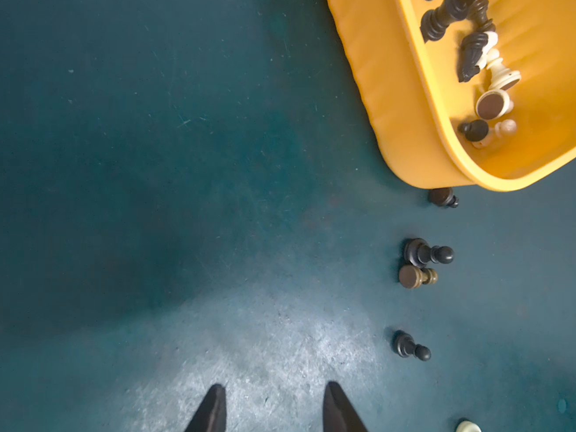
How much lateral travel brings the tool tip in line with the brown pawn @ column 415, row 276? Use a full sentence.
For the fingers to line up with the brown pawn @ column 415, row 276, the hand should shift 9.6 cm right.
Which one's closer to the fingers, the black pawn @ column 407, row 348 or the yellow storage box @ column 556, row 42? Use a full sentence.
Among the black pawn @ column 407, row 348 and the yellow storage box @ column 556, row 42, the end effector's fingertips are closer to the black pawn.
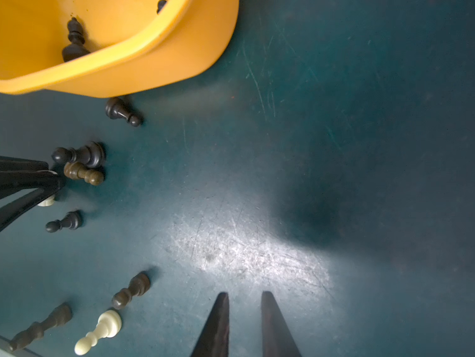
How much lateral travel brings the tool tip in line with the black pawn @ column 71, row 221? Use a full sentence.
For the fingers to line up with the black pawn @ column 71, row 221, the hand should shift 15.1 cm left.
